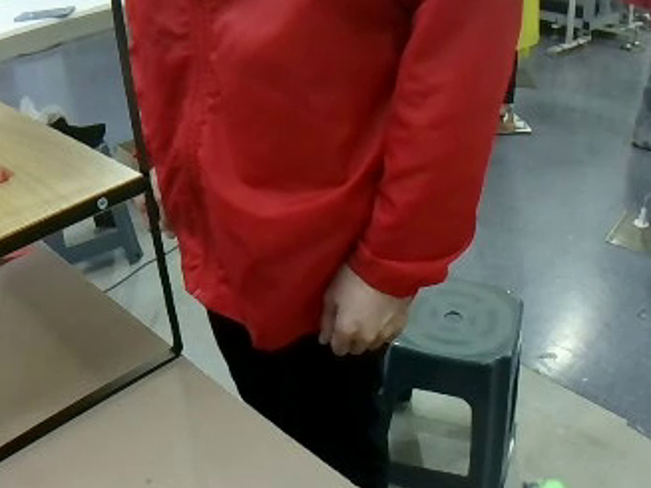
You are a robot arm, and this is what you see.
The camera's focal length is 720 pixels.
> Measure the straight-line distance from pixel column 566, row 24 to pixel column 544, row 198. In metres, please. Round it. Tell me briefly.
Approximately 2.4 meters.
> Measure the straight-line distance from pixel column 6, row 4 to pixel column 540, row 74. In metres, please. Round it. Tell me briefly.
Approximately 2.9 meters.
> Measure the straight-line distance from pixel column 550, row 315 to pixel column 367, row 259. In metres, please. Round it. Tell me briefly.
Approximately 1.5 meters.
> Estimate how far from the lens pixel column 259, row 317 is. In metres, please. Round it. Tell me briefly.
Close to 0.7 meters.
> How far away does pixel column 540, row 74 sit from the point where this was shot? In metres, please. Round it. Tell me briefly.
Maybe 3.9 meters.
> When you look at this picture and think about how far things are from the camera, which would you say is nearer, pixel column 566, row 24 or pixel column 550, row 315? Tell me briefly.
Pixel column 550, row 315, I think.
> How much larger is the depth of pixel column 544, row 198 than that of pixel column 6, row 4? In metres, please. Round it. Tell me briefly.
Something like 0.6 meters.
